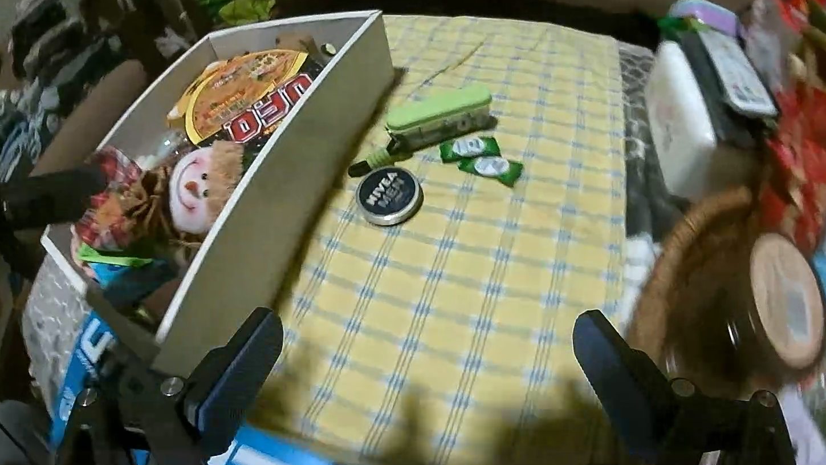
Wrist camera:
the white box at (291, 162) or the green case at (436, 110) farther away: The green case.
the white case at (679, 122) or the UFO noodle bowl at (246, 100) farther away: The UFO noodle bowl.
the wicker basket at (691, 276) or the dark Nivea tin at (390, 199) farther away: The dark Nivea tin.
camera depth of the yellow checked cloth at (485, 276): 27 cm.
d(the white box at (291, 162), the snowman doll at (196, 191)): 8 cm.
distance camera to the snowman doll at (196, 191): 23 cm.
